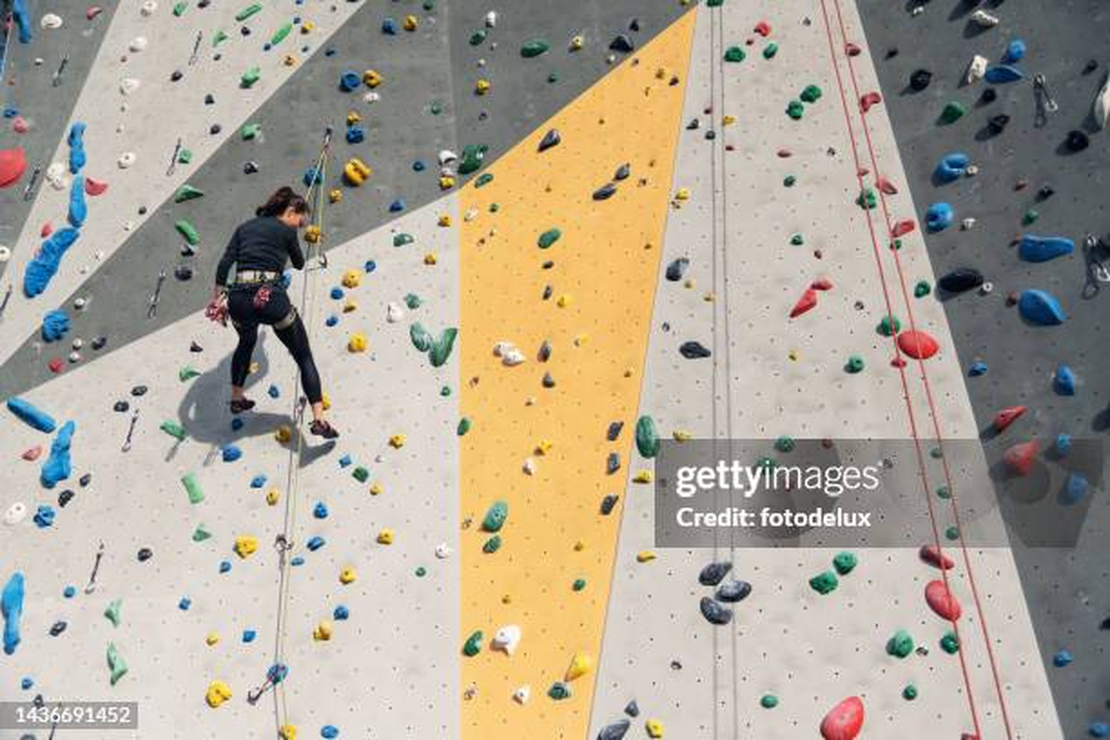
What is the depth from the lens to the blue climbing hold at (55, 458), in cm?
638.3
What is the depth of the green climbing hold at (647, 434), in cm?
598.0
